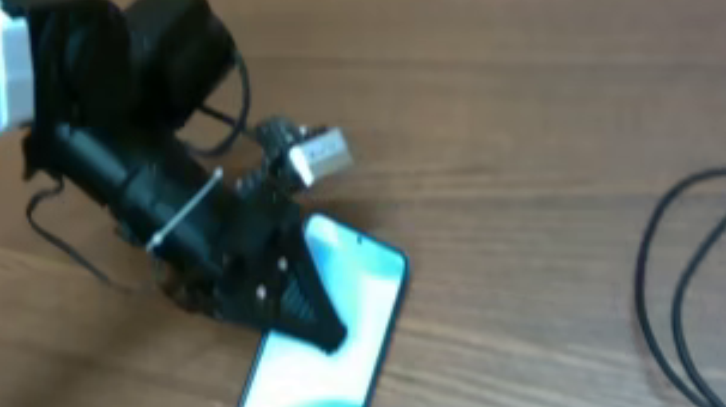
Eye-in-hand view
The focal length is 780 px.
**Camera-to-spot at pixel (128, 70) range? Tell me briefly.**
It's 39.2 cm away.

**Which is further off, the spot at pixel (224, 140) or the spot at pixel (549, 374)? Tell me briefly.**
The more distant is the spot at pixel (224, 140).

**Distance from camera to the spot at pixel (255, 345): does it exceed 35 cm?**
yes

**i need the depth for the spot at pixel (209, 82)
Tell me briefly.**
The camera is 45.4 cm from the spot at pixel (209, 82).

**Estimate depth: the spot at pixel (401, 156). Tell me briefly.**
About 57.5 cm from the camera.

**The spot at pixel (549, 374) to the spot at pixel (128, 70), how far? Tell me briefly.**
Just about 29.6 cm.

**Is it more than 30 cm from the camera to the spot at pixel (221, 350)?**
yes

**Q: distance between the spot at pixel (401, 156) and the spot at pixel (255, 345)? Tell me briefly.**
My estimate is 17.3 cm.

